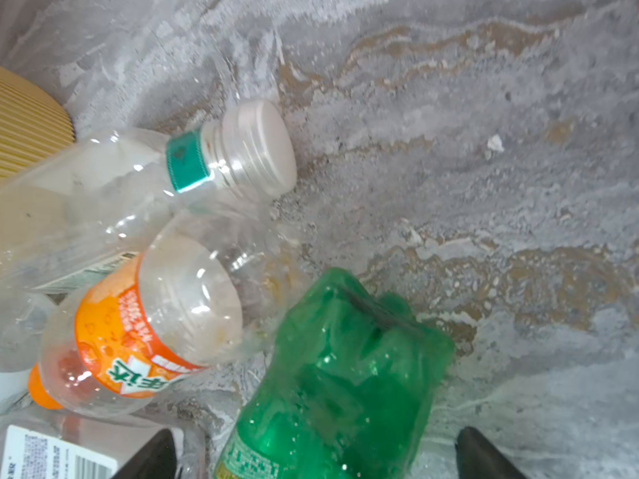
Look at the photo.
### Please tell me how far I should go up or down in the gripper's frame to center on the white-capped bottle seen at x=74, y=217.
up 34 mm

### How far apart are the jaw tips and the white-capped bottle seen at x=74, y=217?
about 147 mm

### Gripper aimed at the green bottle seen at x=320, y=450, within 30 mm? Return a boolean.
true

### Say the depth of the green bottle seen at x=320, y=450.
about 107 mm

